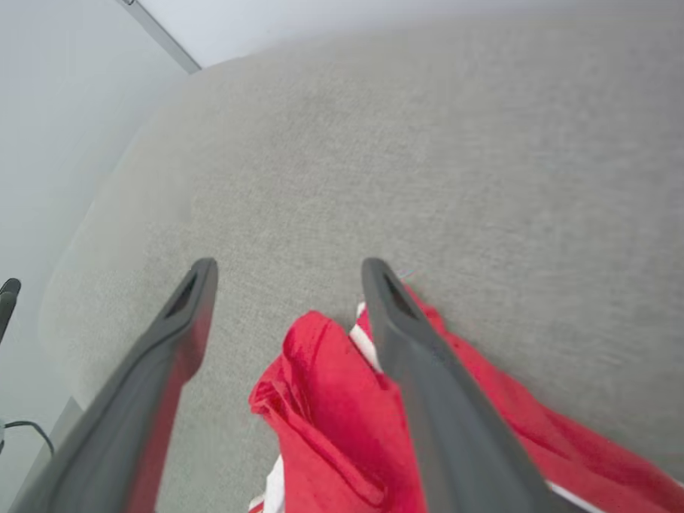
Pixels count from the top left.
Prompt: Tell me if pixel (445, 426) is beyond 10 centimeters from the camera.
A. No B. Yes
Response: A. No

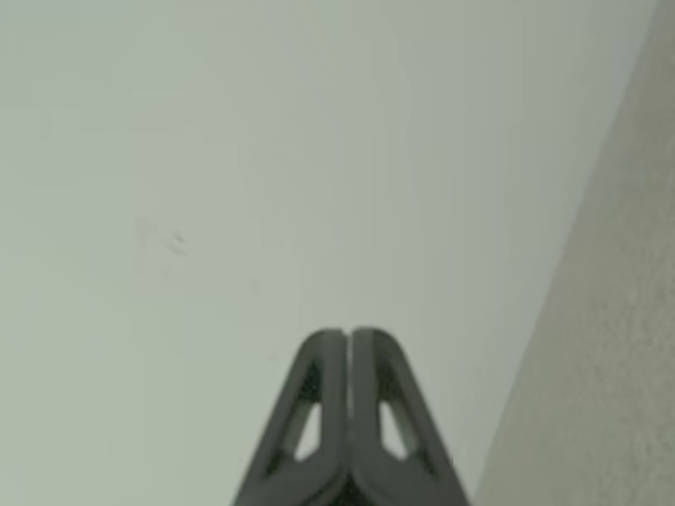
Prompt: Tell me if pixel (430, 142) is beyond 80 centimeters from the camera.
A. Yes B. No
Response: B. No

